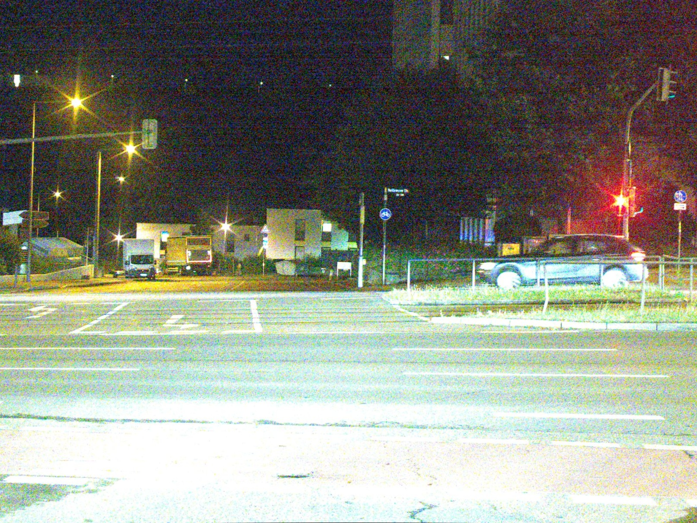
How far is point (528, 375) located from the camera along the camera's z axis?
17052 millimetres

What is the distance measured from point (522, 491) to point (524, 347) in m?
11.4

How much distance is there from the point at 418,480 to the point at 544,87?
43.6 meters

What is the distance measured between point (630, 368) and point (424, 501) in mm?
9414

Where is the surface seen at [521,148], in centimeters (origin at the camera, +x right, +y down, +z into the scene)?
(595, -387, 5138)

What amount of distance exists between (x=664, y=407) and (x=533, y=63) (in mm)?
40718

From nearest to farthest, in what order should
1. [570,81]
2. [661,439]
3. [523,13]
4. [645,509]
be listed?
[645,509] → [661,439] → [570,81] → [523,13]

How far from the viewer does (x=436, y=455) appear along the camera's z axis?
10888 mm

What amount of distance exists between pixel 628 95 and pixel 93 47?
953 inches

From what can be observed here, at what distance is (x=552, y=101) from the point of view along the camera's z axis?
53988mm

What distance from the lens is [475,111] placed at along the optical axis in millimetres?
56526

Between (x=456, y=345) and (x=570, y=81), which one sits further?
(x=570, y=81)

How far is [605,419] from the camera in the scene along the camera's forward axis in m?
13.4

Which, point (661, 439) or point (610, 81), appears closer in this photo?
point (661, 439)

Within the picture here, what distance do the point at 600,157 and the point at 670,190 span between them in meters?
2.67

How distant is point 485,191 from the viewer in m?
58.6

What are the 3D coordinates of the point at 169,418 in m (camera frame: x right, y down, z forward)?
(-1.55, 1.35, 12.92)

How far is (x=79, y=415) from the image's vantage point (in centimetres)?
1298

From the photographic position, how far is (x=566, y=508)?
8980mm

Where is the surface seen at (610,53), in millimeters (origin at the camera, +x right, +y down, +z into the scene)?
(9719, -7646, 55338)

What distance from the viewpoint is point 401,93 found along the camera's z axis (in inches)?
2330

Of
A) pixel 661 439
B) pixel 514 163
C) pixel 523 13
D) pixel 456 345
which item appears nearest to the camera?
pixel 661 439

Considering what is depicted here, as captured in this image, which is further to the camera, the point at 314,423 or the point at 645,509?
the point at 314,423
